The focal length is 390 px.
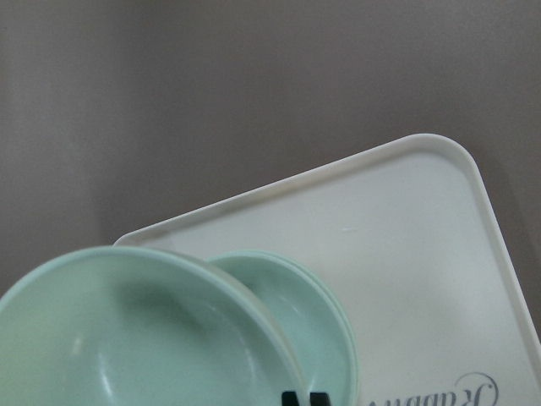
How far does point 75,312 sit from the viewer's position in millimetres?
194

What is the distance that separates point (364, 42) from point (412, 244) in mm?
147

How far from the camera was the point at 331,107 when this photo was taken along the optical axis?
0.29 m

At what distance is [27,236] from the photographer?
15.66 inches

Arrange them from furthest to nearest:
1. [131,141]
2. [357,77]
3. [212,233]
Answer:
[131,141]
[212,233]
[357,77]

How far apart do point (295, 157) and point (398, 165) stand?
0.07 metres

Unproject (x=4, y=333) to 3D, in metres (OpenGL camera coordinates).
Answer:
(-0.127, -0.063, -0.185)

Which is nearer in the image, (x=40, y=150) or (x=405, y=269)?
(x=405, y=269)

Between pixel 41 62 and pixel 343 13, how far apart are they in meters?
0.31

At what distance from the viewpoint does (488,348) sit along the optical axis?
0.802 feet

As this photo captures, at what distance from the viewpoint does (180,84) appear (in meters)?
0.34

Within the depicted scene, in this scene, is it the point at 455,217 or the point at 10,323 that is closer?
the point at 10,323

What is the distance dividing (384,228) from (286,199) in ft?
0.25

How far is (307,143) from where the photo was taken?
294 millimetres

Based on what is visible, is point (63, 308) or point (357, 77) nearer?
point (63, 308)

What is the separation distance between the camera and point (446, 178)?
0.26 metres

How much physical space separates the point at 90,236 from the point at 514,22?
37.5 cm

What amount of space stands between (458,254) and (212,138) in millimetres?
203

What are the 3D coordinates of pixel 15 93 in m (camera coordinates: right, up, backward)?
(-0.271, 0.115, -0.413)

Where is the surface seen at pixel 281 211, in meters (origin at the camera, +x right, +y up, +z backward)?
(0.008, -0.007, -0.298)

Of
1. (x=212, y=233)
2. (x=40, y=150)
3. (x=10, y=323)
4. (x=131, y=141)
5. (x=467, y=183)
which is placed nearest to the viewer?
(x=10, y=323)

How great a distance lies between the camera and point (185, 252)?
1.074ft

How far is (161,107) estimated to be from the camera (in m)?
0.34
